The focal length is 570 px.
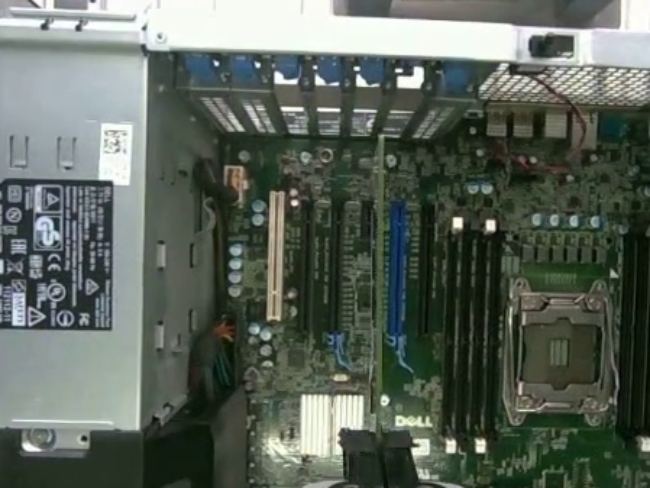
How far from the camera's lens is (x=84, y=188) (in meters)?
0.249

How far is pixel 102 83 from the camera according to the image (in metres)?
0.249

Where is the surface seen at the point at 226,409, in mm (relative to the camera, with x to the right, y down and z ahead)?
(-54, 91, 314)

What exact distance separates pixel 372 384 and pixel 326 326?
0.051m

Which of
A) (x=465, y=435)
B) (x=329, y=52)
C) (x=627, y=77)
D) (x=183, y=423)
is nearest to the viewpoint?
(x=329, y=52)

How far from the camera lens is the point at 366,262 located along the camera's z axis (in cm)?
39.3

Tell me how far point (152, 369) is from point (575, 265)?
0.940 feet

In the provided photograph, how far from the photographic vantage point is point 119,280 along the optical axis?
0.248m

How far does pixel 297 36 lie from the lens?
244 mm

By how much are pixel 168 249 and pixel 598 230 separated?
0.287 meters

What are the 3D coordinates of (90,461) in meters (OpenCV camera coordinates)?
(-0.101, 0.093, 0.245)

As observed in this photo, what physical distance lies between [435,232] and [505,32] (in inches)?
6.63

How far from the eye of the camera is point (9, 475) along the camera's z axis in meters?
0.244

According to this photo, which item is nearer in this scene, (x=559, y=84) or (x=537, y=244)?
(x=559, y=84)

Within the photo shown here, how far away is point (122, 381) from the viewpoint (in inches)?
9.74

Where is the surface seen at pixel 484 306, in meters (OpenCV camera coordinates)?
(0.110, 0.043, 0.388)

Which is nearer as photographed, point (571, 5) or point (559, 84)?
point (559, 84)

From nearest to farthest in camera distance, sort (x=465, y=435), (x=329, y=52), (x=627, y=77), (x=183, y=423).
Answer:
(x=329, y=52), (x=183, y=423), (x=627, y=77), (x=465, y=435)

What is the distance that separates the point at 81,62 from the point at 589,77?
0.252 meters

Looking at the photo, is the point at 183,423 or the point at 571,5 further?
the point at 571,5

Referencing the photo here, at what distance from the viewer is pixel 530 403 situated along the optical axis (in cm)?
38.3

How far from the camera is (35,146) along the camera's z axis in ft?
0.816

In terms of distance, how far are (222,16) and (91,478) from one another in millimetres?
204
